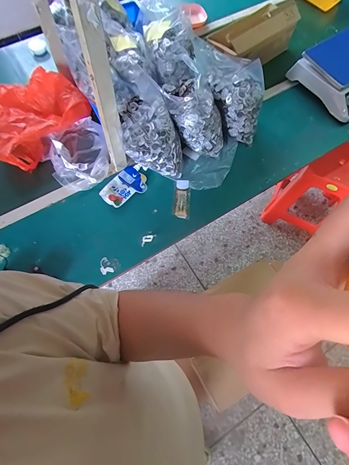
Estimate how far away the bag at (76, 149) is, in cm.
85.4
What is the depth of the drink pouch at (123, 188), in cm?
83.0
